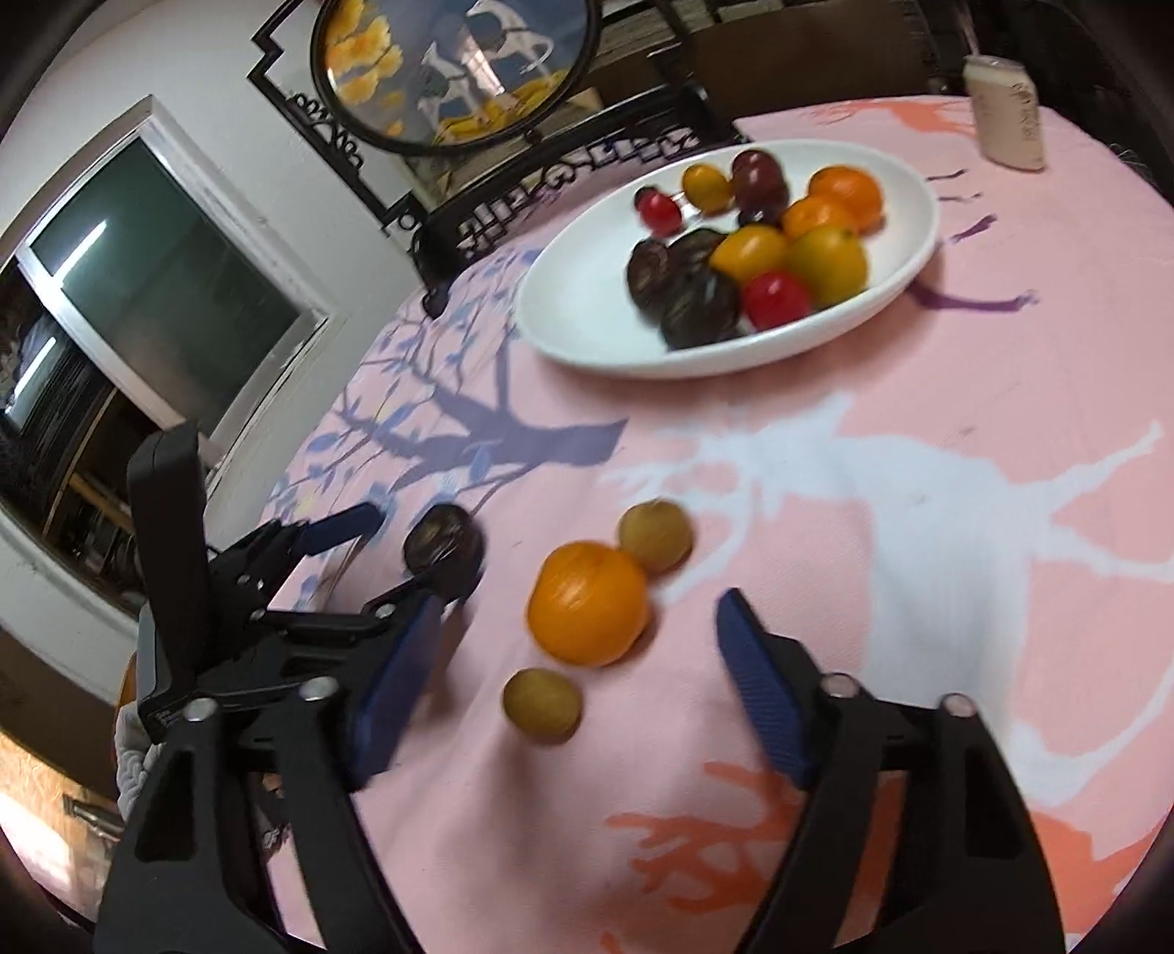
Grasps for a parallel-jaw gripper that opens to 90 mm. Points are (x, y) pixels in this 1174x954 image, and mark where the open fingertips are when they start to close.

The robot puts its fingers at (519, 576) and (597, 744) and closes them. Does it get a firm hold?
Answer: No

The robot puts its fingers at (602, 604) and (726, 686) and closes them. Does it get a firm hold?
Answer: No

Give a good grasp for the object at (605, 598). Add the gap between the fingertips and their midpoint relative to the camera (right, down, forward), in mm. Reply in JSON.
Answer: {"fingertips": [[580, 528], [682, 690]], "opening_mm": 74, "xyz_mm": [14, 39, 144]}

